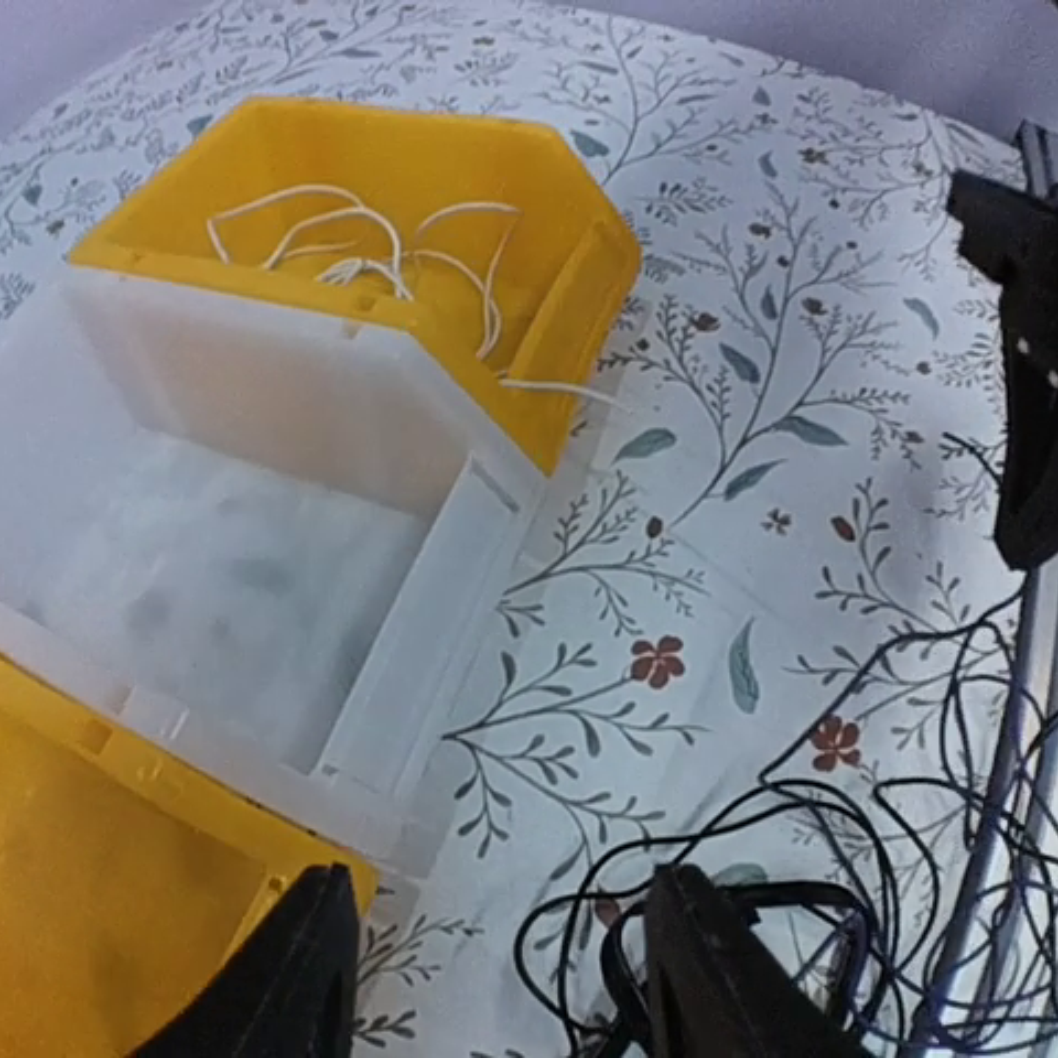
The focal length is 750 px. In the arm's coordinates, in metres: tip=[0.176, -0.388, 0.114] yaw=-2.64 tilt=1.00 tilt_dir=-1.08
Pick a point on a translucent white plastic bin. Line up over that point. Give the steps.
Translucent white plastic bin: pixel (230, 516)
Where the gripper would land: (499, 920)
Offset right in the picture: about -0.095 m
Offset up in the picture: about 0.131 m
Picture right, in the arm's axes = (cos(yaw), sin(yaw)) = (cos(-2.64), sin(-2.64)) = (-0.877, -0.481)
Picture up, in the arm's axes = (-sin(yaw), cos(yaw)) = (0.481, -0.877)
Move = offset right * picture right + offset up * picture up = -0.095 * (-0.877, -0.481) + 0.131 * (0.481, -0.877) = (0.146, -0.069) m
Goal = tip + move = (0.176, -0.388) + (0.146, -0.069) = (0.322, -0.457) m
Length of the move = sqrt(0.146^2 + (-0.069)^2) = 0.161 m
Lined up to begin with (within 0.02 m)? 0.161 >= 0.02, so no
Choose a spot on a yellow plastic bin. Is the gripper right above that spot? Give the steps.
Yellow plastic bin: pixel (479, 166)
Where the gripper would land: (499, 920)
Offset right in the picture: about -0.007 m
Offset up in the picture: about 0.251 m
Picture right, in the arm's axes = (cos(yaw), sin(yaw)) = (cos(-2.64), sin(-2.64)) = (-0.877, -0.481)
Picture up, in the arm's axes = (-sin(yaw), cos(yaw)) = (0.481, -0.877)
Move = offset right * picture right + offset up * picture up = -0.007 * (-0.877, -0.481) + 0.251 * (0.481, -0.877) = (0.127, -0.217) m
Goal = tip + move = (0.176, -0.388) + (0.127, -0.217) = (0.303, -0.605) m
Length of the move = sqrt(0.127^2 + (-0.217)^2) = 0.251 m
Lined up (within 0.02 m)? 0.251 >= 0.02, so no
